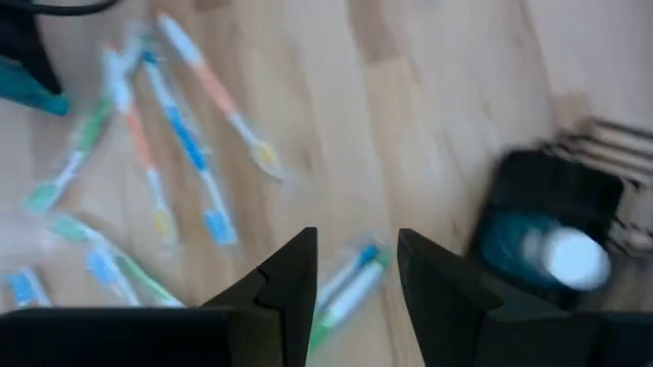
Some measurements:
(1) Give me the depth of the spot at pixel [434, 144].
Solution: 25.0cm.
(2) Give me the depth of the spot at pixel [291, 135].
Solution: 26.7cm.
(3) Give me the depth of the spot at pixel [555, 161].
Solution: 21.9cm.
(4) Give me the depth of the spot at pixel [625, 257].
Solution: 21.5cm.
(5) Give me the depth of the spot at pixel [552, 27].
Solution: 24.2cm.
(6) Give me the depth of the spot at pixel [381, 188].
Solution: 25.4cm.
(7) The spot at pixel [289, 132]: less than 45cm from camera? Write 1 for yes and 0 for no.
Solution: 1
